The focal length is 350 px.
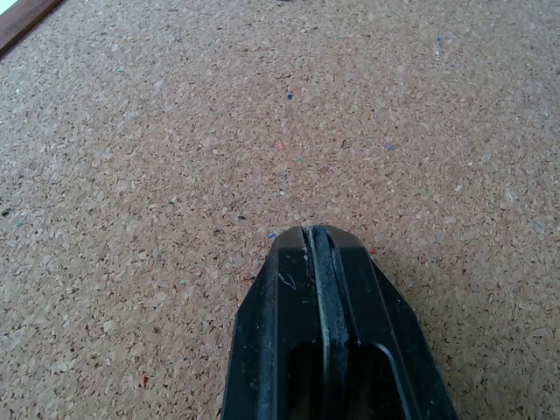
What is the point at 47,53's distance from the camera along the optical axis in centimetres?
15.4

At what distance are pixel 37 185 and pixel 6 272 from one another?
0.032 metres

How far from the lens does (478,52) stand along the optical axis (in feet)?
0.497

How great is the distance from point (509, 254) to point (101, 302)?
4.85 inches

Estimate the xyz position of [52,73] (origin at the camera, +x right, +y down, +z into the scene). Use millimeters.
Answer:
(-99, -60, 147)

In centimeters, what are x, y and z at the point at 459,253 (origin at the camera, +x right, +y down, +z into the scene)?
(5.5, 1.3, 10.5)

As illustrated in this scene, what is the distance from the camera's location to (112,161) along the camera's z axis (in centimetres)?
12.4

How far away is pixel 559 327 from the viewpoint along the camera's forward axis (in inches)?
3.72

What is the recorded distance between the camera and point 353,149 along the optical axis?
0.411ft

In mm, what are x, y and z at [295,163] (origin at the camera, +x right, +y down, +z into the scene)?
(5, -17, 123)

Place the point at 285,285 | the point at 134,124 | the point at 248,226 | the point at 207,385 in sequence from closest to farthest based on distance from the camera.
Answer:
the point at 285,285
the point at 207,385
the point at 248,226
the point at 134,124

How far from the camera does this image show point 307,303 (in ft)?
0.211

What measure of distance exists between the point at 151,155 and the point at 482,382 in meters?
0.124

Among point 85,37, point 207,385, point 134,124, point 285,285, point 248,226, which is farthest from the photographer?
point 85,37

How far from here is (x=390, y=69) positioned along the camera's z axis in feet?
0.478

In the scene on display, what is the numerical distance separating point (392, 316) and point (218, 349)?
0.164ft

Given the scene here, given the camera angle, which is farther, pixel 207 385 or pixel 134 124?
pixel 134 124

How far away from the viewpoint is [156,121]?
0.133 meters

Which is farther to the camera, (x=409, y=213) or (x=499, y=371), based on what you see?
(x=409, y=213)

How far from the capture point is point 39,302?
3.92 inches

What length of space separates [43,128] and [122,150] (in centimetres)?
3.6

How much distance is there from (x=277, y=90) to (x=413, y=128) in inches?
2.18

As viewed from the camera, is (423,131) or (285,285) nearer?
(285,285)
